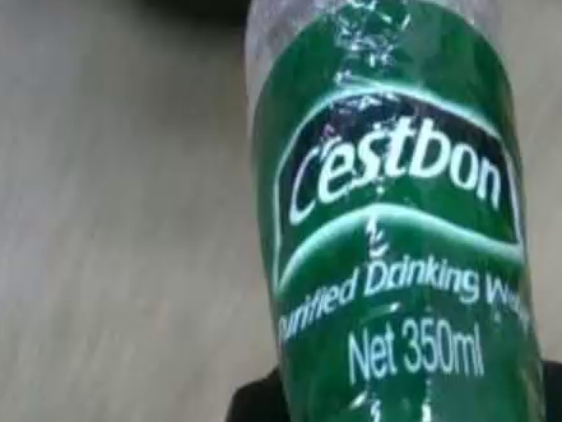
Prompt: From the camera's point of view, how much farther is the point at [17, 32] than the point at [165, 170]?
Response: 7 cm

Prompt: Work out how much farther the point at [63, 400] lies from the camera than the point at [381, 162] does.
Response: 18 cm

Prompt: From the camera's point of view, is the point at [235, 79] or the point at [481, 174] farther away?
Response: The point at [235, 79]

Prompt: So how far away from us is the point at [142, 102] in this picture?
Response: 41 cm

